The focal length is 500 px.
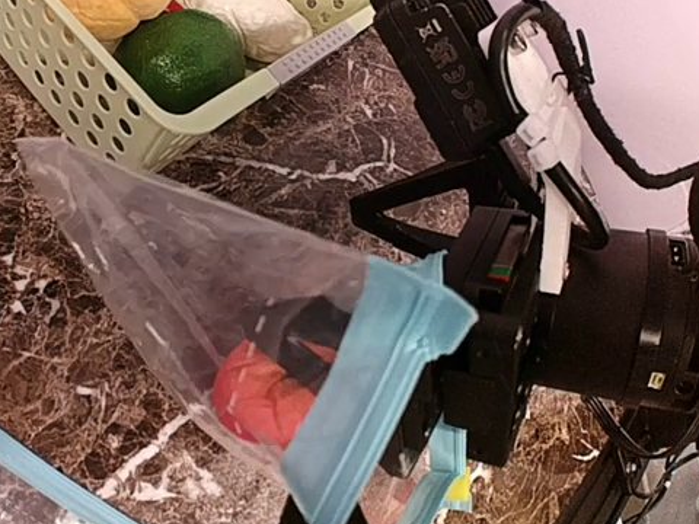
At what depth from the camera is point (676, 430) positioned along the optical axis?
465mm

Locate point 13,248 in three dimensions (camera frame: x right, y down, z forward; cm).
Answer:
(-15.4, -0.4, 19.4)

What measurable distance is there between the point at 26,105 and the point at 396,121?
279mm

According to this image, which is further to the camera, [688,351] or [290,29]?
[290,29]

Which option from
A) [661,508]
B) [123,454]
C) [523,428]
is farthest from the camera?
[661,508]

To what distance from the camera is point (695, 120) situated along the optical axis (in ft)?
1.84

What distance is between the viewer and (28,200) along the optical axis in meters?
0.20

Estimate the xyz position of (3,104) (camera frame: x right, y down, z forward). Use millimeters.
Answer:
(-178, -80, 206)

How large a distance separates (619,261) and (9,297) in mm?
240

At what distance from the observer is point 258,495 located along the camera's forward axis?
231mm

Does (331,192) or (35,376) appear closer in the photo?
(35,376)

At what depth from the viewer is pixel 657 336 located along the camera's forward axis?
0.415 ft

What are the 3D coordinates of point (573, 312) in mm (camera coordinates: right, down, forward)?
(67, 16, 140)

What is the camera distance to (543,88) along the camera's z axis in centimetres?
13.8

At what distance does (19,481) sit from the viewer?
165 millimetres

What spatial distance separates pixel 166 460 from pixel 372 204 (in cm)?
15.4

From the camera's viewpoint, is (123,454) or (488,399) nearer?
(488,399)

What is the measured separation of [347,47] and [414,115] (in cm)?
8.2

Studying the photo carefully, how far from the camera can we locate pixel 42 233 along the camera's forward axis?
0.20m

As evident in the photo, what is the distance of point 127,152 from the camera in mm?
201

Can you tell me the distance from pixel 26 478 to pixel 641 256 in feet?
0.80

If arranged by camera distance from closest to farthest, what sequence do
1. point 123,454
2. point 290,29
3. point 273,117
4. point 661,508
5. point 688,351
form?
point 688,351 → point 123,454 → point 290,29 → point 273,117 → point 661,508

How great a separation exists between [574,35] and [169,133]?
27.13 inches
